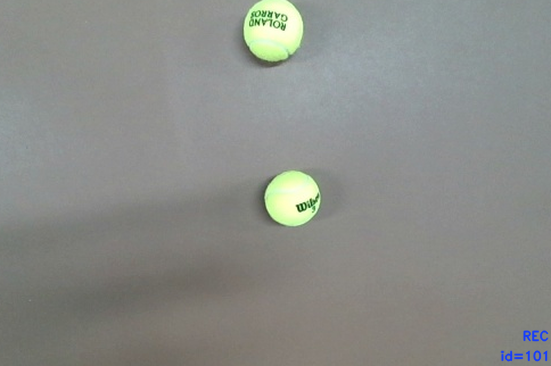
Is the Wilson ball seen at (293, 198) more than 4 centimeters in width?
Yes
